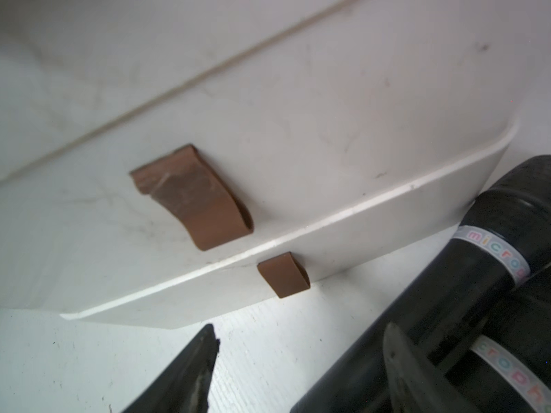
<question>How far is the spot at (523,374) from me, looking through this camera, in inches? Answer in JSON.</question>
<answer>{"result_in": 3.1}</answer>
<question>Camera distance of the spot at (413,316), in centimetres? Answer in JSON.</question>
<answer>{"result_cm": 10.5}</answer>
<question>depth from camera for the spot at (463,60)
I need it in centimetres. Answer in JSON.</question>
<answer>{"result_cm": 5.9}</answer>
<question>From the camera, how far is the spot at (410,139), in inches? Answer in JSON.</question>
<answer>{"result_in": 3.1}</answer>
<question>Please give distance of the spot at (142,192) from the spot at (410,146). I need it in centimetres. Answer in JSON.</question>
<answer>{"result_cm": 9.0}</answer>
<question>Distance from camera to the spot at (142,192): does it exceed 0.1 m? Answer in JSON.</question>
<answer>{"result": false}</answer>
